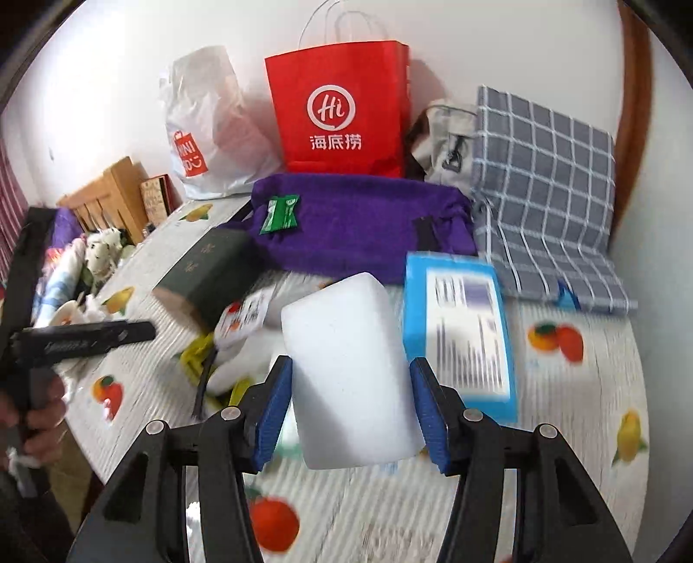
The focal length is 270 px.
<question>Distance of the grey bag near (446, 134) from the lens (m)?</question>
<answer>Approximately 0.359m.</answer>
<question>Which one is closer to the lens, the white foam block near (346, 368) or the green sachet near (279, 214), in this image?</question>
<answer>It's the white foam block.</answer>
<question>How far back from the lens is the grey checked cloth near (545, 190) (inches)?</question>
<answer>11.4in from the camera.</answer>
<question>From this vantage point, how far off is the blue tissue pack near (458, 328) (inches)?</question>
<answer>I'd estimate 7.4in.</answer>
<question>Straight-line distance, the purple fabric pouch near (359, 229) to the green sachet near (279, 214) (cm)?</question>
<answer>Best guess: 13.2cm.</answer>
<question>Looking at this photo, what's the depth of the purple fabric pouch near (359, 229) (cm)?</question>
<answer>Looks like 37.1cm.</answer>
